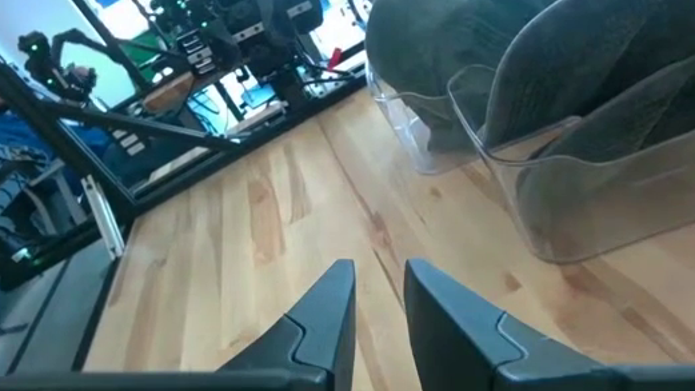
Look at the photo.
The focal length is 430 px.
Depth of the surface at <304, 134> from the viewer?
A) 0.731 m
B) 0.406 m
A
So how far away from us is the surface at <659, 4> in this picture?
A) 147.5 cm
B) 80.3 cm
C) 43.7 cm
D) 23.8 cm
D
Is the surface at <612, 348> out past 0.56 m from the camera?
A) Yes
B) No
B
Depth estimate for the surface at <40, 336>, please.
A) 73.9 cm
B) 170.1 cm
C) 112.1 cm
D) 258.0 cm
D
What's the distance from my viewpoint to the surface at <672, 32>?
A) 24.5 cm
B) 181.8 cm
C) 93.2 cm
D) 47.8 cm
A
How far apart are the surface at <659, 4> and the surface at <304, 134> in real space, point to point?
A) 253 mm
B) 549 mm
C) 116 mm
B
